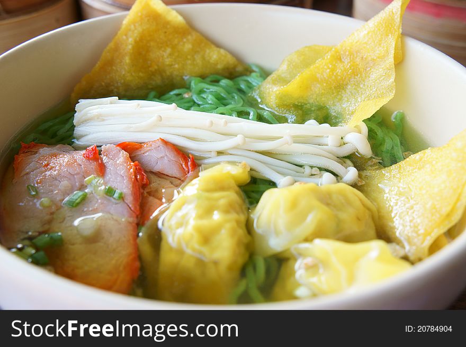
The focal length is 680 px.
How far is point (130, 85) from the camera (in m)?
0.322
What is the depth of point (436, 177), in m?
0.238
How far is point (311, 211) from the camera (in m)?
0.234
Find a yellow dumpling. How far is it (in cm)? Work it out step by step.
Position in the image: (205, 238)
Edges: (186, 301), (226, 164)
Span in the image = √((226 - 186)² + (301 - 164)²) = 143 px
True span ≈ 4.9 cm
Distance from the camera = focal length · true span / span in the image = 680 · 4.9 / 143 = 23.3 cm
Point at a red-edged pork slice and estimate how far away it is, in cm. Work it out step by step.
Position in the image: (159, 172)
Edges: (150, 218), (160, 138)
Span in the image = √((160 - 150)² + (218 - 138)²) = 81 px
True span ≈ 3.1 cm
Distance from the camera = focal length · true span / span in the image = 680 · 3.1 / 81 = 26.0 cm
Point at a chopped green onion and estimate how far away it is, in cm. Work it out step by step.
Position in the image: (48, 240)
Edges: (32, 243), (62, 238)
Span in the image = √((62 - 32)² + (243 - 238)²) = 30 px
True span ≈ 1.0 cm
Distance from the camera = focal length · true span / span in the image = 680 · 1.0 / 30 = 22.7 cm
